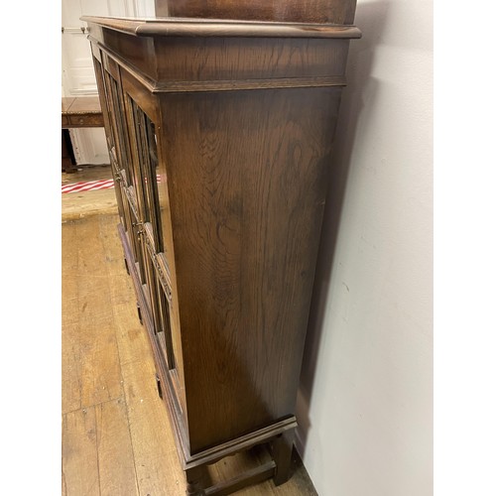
teleop here, will the cabinet side panel fit between the pads at 0.56 metres open? Reply YES or NO.
YES
Measure the cabinet side panel for me, longest side. Round it.
0.8 metres
Is the wooden leg at (283,455) nearer the camera than the cabinet side panel, or is it the reverse?
the cabinet side panel
